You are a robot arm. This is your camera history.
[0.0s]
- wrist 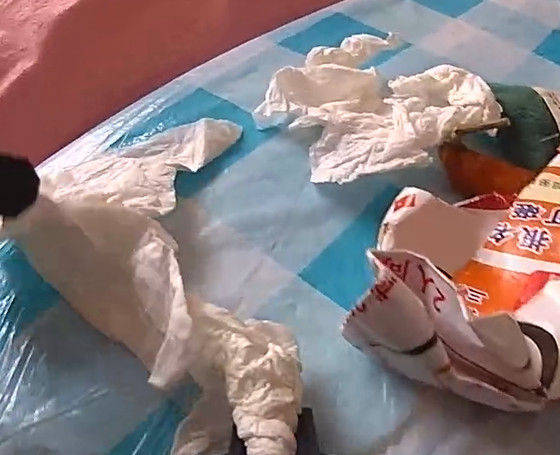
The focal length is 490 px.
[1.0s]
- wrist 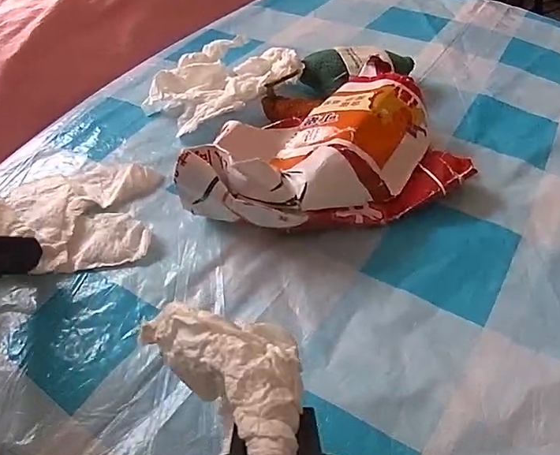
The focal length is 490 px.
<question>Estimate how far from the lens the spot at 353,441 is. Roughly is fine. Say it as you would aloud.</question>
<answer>Fourteen centimetres</answer>
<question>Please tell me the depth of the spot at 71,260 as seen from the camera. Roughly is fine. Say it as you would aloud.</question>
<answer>Twenty-one centimetres</answer>
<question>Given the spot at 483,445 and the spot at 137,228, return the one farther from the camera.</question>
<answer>The spot at 137,228</answer>
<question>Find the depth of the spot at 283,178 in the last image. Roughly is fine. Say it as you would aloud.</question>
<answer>Nineteen centimetres</answer>
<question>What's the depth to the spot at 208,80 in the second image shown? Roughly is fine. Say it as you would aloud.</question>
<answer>Twenty-nine centimetres</answer>
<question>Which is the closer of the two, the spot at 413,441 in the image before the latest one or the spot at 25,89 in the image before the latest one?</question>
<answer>The spot at 413,441 in the image before the latest one</answer>
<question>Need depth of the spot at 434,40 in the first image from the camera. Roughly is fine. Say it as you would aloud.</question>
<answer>Twenty-seven centimetres</answer>
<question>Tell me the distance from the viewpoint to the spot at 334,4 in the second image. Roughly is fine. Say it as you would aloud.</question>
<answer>Forty centimetres</answer>
